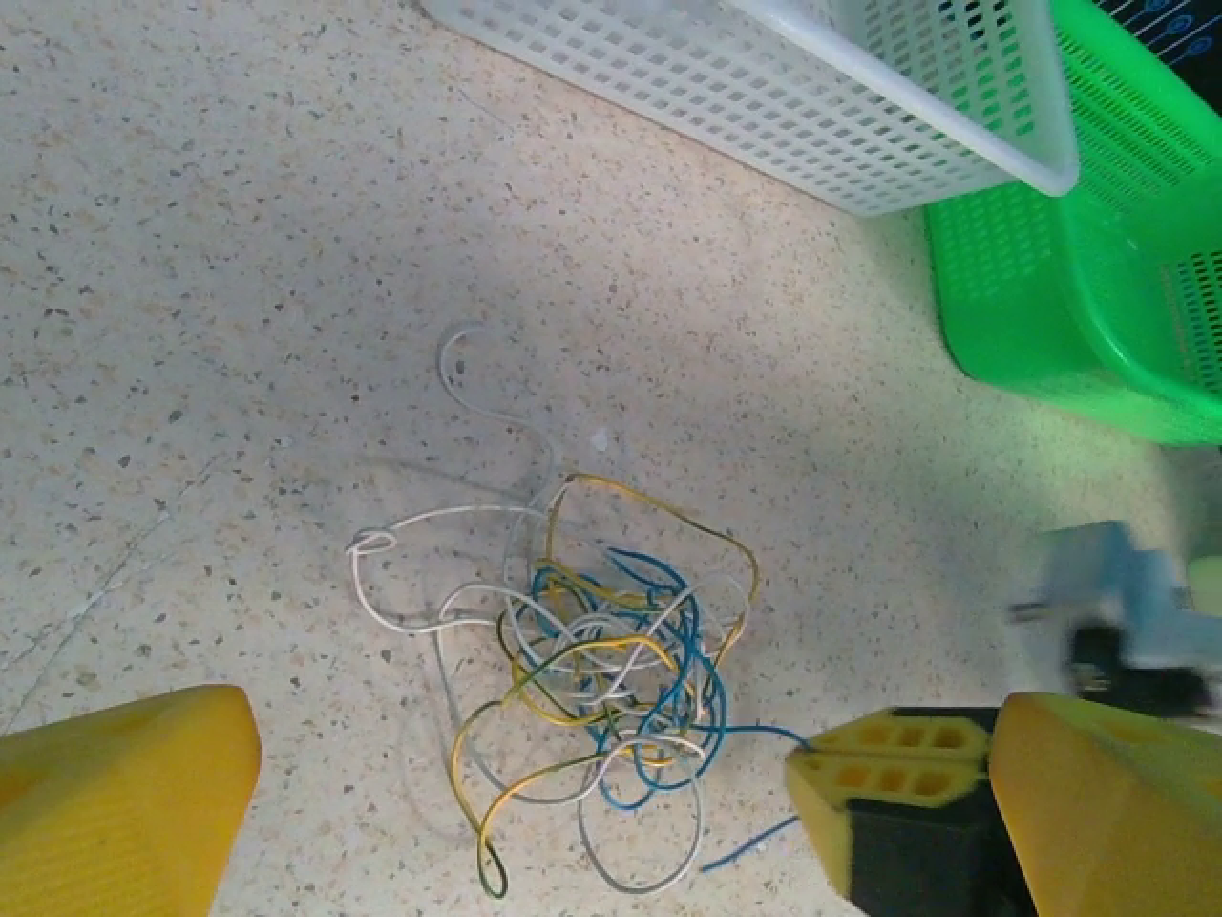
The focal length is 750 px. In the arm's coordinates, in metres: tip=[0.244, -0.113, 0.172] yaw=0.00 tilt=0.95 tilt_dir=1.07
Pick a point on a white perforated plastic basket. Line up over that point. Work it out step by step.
White perforated plastic basket: at (884, 106)
Where the gripper would land: (319, 711)
Gap right in the picture ≈ 0.175 m
Gap up in the picture ≈ 0.243 m
Picture right, in the arm's axes = (cos(yaw), sin(yaw)) = (cos(0.00), sin(0.00)) = (1.000, 0.000)
Picture up, in the arm's axes = (-sin(yaw), cos(yaw)) = (0.000, 1.000)
Move = gap right × picture right + gap up × picture up = 0.175 × (1.000, 0.000) + 0.243 × (0.000, 1.000) = (0.175, 0.243) m
New position = tip + move = (0.244, -0.113) + (0.175, 0.243) = (0.419, 0.130) m
Length of the move = √(0.175² + 0.243²) = 0.299 m
Lined up before moving (within 0.02 m)? 0.299 ≥ 0.02, so no
